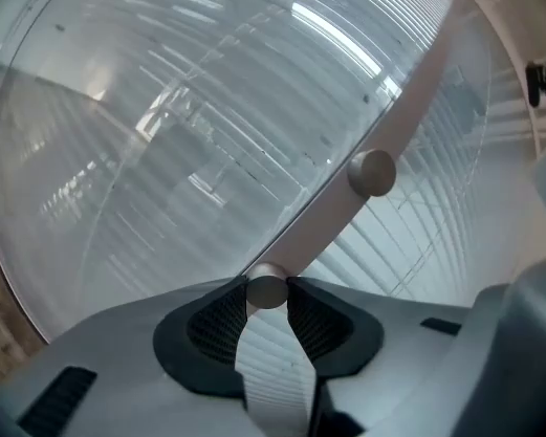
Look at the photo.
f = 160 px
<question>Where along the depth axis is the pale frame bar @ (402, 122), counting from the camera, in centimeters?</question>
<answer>About 9.3 centimeters.</answer>
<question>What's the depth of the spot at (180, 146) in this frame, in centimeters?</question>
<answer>About 11.0 centimeters.</answer>
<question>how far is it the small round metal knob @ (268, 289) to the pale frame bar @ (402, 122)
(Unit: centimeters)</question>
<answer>About 16.2 centimeters.</answer>
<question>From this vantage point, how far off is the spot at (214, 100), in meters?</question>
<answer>About 0.104 meters.</answer>
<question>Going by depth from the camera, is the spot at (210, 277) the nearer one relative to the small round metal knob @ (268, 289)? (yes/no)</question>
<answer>No.</answer>
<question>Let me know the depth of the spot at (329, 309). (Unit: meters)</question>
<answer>About 0.066 meters.</answer>
